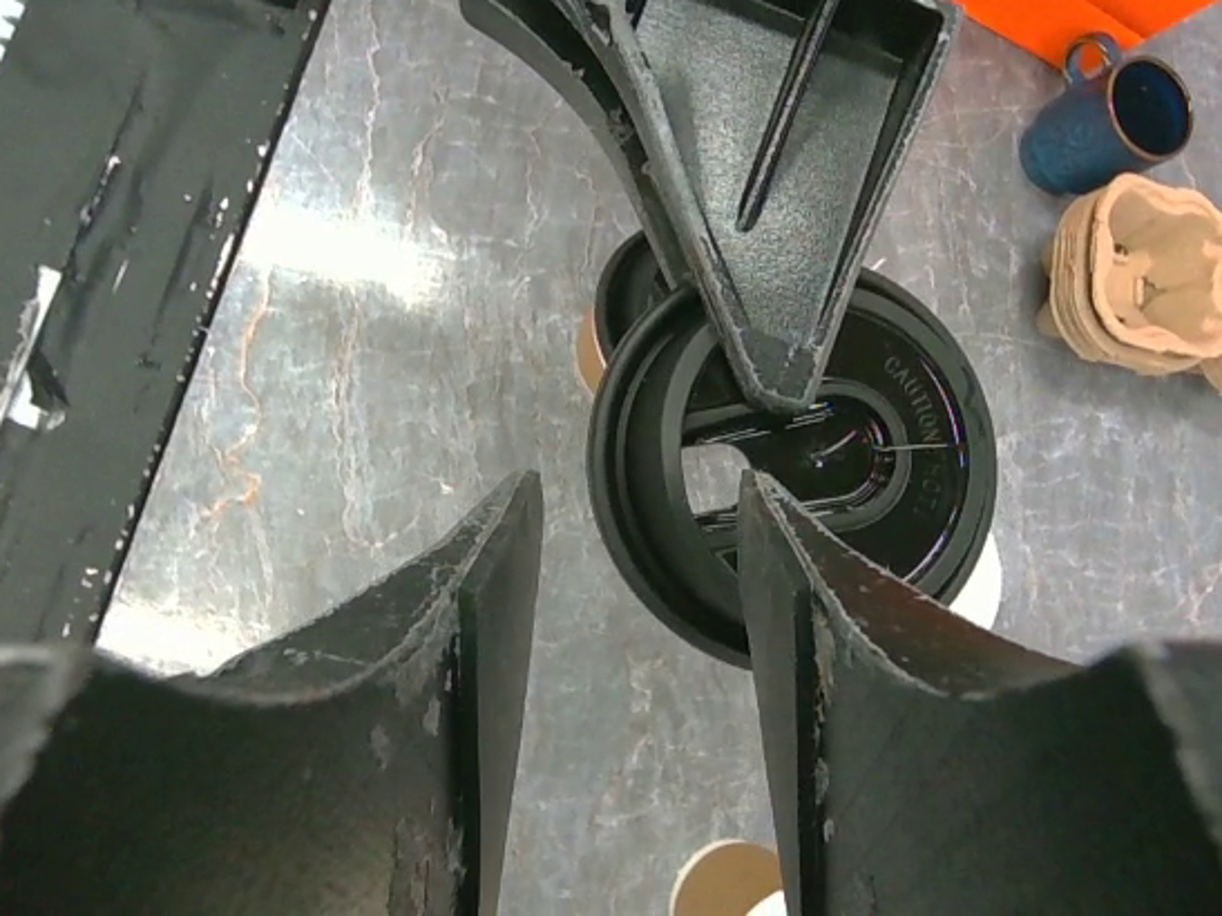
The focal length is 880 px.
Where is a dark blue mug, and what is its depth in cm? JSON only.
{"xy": [1124, 117], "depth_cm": 53.2}
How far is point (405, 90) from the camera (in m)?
0.444
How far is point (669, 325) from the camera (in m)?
0.181
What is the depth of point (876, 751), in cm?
6.2
